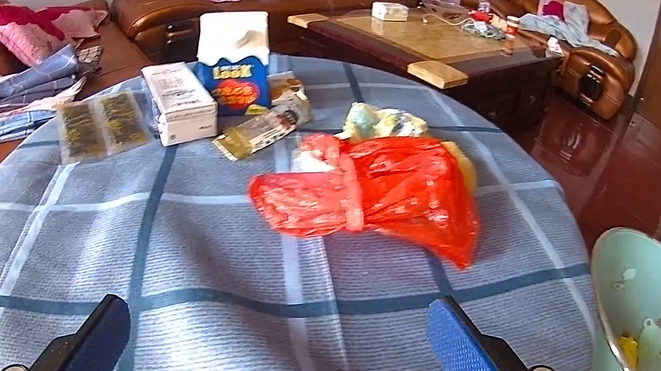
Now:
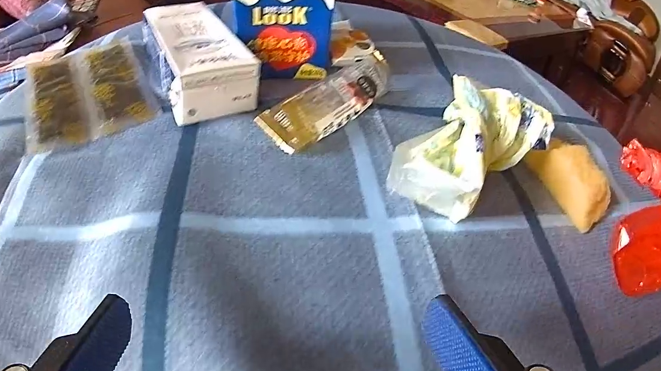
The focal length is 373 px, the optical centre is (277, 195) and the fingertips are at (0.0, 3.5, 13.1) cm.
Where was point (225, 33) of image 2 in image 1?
[196, 85]
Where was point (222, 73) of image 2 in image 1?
[191, 111]
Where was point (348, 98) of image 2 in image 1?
[275, 125]
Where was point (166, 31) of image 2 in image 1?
[157, 84]
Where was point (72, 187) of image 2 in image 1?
[94, 182]
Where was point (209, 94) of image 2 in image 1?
[183, 124]
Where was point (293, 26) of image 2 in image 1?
[241, 78]
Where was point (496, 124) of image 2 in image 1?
[372, 132]
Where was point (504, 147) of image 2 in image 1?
[377, 147]
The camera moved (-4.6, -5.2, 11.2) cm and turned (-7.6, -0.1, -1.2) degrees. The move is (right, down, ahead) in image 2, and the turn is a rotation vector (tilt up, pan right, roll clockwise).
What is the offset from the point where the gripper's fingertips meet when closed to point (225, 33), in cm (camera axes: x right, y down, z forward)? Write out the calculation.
Same point in image 1: (196, 85)
Lens distortion: too large to triangulate
Depth: about 25.0 cm
Right of the camera: about -3.8 cm
Down from the camera: about -11.8 cm
Offset = (right, down, depth) - fingertips = (-3.8, -11.8, 25.0) - (0.0, 3.5, 13.1) = (-3.8, -15.3, 11.9) cm
Would the fingertips close on that exact spot? no
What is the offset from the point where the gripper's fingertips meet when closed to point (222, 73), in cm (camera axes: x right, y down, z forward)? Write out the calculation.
Same point in image 1: (191, 111)
Lens distortion: too large to triangulate
Depth: about 21.7 cm
Right of the camera: about -3.4 cm
Down from the camera: about -7.4 cm
Offset = (right, down, depth) - fingertips = (-3.4, -7.4, 21.7) - (0.0, 3.5, 13.1) = (-3.4, -10.9, 8.6) cm
Would the fingertips close on that exact spot? no
